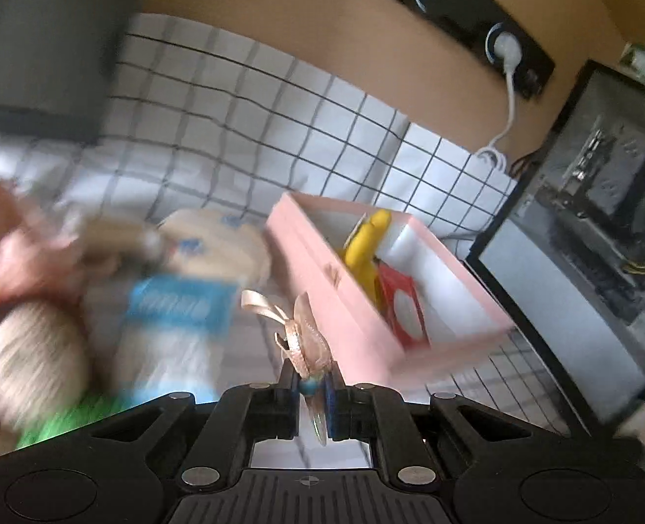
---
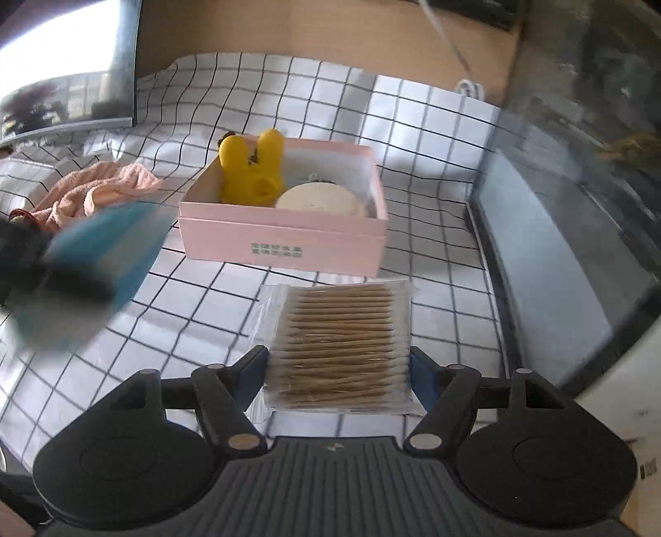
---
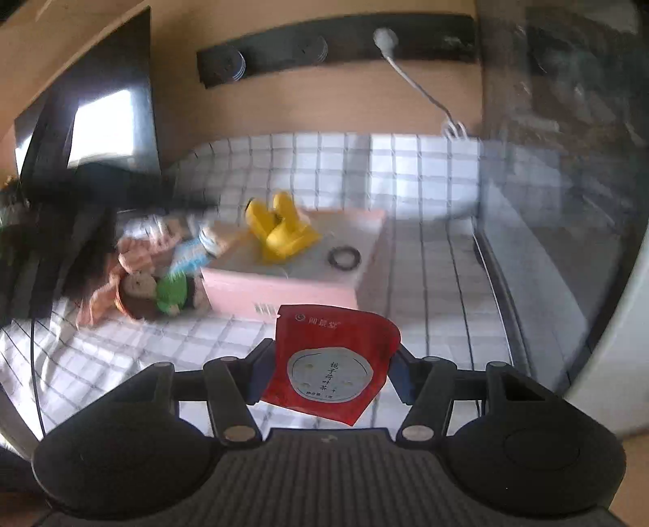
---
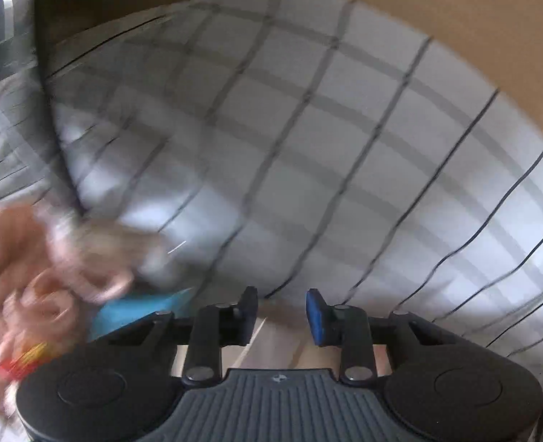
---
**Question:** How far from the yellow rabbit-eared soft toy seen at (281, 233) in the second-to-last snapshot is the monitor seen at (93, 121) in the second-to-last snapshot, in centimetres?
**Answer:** 50.7 cm

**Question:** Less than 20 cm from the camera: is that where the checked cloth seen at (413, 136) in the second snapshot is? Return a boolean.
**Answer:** False

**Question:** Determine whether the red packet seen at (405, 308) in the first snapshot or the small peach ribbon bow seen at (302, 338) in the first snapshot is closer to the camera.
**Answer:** The small peach ribbon bow

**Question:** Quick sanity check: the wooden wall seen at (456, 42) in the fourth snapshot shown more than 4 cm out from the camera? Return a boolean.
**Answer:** True

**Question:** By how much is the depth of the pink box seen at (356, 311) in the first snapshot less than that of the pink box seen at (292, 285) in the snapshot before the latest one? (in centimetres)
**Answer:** 5.7 cm

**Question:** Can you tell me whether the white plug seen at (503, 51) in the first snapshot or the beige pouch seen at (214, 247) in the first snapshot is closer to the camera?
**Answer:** The beige pouch

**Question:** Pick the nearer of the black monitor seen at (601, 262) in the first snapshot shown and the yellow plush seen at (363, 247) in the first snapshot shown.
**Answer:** The yellow plush

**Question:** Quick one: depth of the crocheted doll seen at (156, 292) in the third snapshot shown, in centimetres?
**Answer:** 37.2 cm

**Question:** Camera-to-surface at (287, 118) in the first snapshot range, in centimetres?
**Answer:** 38.0 cm

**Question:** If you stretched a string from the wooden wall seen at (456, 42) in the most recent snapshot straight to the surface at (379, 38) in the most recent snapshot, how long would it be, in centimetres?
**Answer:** 4.2 cm

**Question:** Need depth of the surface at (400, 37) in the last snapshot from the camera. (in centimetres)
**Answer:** 10.2 cm

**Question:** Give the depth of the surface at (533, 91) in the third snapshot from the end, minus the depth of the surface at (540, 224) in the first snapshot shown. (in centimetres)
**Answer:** -22.7 cm

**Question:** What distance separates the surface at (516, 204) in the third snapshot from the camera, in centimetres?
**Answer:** 28.1 cm

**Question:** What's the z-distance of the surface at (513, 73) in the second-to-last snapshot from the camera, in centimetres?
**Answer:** 22.5 cm

